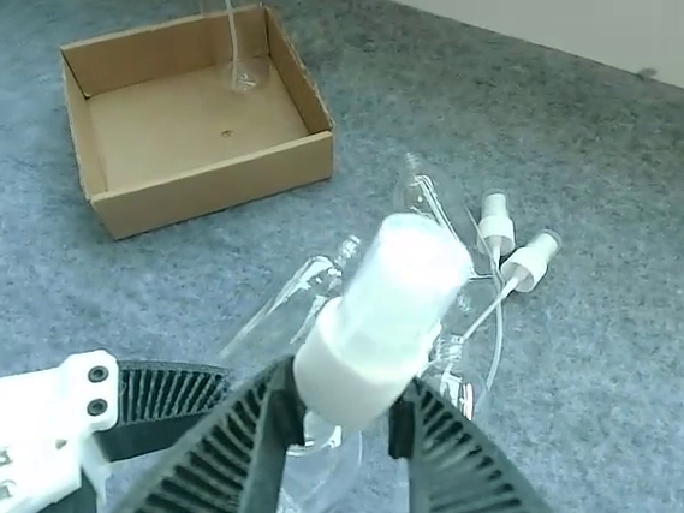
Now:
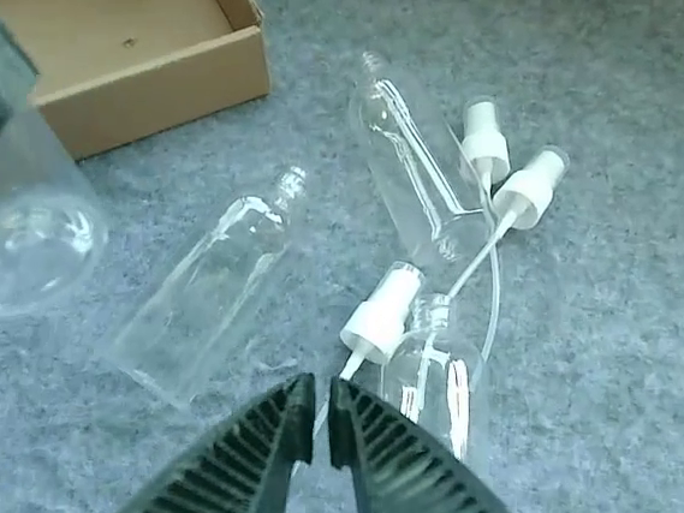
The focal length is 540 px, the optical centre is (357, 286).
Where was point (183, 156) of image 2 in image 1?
[265, 221]
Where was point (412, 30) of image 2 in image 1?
[444, 133]
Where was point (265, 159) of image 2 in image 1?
[327, 227]
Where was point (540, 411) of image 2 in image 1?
[528, 429]
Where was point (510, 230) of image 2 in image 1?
[512, 291]
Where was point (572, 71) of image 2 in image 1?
[568, 171]
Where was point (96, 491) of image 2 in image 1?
hidden
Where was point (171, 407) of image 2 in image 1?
hidden
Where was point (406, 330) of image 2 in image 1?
[430, 361]
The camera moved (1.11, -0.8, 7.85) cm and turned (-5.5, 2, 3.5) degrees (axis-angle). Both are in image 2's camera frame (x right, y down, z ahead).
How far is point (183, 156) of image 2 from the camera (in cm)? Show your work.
Match in image 1: (265, 221)
Lens distortion: small
Corrected for the turn = (265, 221) rotated by (5.5, -2, -3.5) degrees = (238, 174)
Disparity in x = 238 - 183 = 55 px
Pixels from centre = 238 - 357 = -119 px
Depth = (focal length * move right - pixels from centre * move ahead) / disparity = (540 * 1.11 - (-119) * 7.85) / 55 = (599.4 - (-934.15)) / 55 = 1533.55 / 55 = 27.9 cm
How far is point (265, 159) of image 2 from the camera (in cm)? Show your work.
Match in image 1: (327, 227)
Lens distortion: small
Corrected for the turn = (327, 227) rotated by (5.5, -2, -3.5) degrees = (302, 176)
Disparity in x = 302 - 265 = 37 px
Pixels from centre = 302 - 357 = -55 px
Depth = (focal length * move right - pixels from centre * move ahead) / disparity = (540 * 1.11 - (-55) * 7.85) / 37 = (599.4 - (-431.75)) / 37 = 1031.15 / 37 = 27.9 cm
